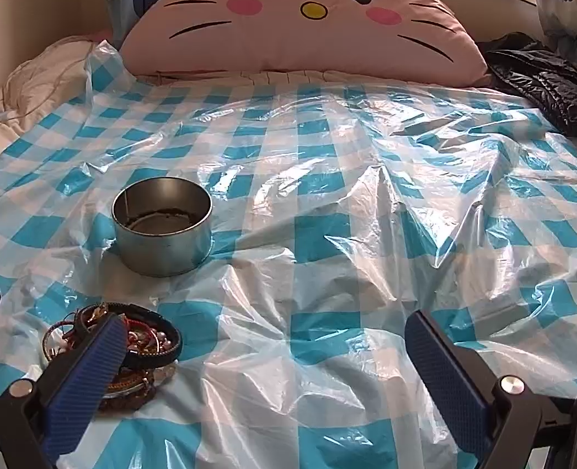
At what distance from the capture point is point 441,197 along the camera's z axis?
0.38 metres

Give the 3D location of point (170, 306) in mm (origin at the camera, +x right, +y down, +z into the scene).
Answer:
(-95, 59, 259)

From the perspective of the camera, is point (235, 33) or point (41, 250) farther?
point (235, 33)

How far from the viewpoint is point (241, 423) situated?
0.17 meters

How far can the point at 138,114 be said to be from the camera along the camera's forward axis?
2.218 feet

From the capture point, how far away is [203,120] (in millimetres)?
639

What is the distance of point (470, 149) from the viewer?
50.0cm

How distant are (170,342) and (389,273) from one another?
0.18 meters

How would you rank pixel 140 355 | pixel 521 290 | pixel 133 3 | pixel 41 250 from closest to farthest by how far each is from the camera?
pixel 140 355 → pixel 521 290 → pixel 41 250 → pixel 133 3

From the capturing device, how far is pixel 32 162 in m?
0.44

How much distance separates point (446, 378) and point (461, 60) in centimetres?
99.8

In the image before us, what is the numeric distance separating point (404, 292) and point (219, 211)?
0.705 feet

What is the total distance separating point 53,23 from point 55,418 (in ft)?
4.38

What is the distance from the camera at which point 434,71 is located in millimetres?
804

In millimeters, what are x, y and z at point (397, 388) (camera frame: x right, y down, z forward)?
(67, 93, 182)

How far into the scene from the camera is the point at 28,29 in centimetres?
69.2

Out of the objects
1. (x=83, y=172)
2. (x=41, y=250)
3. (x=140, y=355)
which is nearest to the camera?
(x=140, y=355)

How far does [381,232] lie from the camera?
0.32 metres

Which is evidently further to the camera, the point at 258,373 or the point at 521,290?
the point at 521,290

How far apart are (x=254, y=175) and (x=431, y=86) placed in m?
0.65

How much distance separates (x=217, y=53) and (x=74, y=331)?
2.851 feet

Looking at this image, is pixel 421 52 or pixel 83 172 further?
pixel 421 52

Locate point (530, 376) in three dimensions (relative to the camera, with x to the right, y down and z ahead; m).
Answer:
(0.177, 0.103, 0.183)
